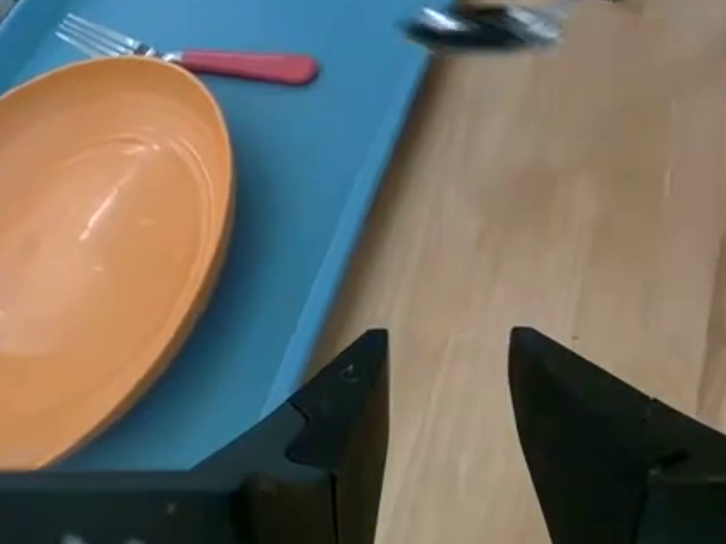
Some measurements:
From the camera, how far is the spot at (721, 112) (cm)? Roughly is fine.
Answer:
roughly 23 cm
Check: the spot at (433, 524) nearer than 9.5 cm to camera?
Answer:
no
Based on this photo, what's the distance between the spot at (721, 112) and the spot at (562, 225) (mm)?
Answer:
roughly 86 mm
